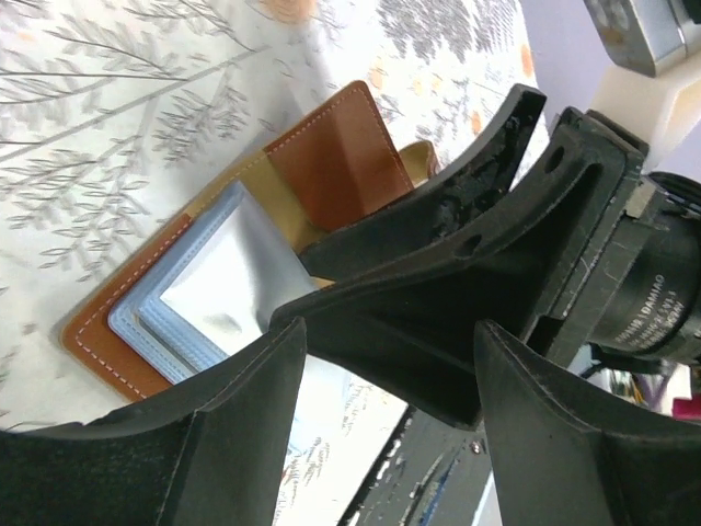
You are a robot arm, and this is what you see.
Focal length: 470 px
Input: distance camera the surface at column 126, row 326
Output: 0.148 metres
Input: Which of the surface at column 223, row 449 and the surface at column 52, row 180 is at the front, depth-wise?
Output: The surface at column 223, row 449
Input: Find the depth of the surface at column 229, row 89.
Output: 0.194 metres
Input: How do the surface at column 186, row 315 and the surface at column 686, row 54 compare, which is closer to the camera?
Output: The surface at column 686, row 54
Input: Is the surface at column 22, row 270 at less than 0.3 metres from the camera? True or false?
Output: True
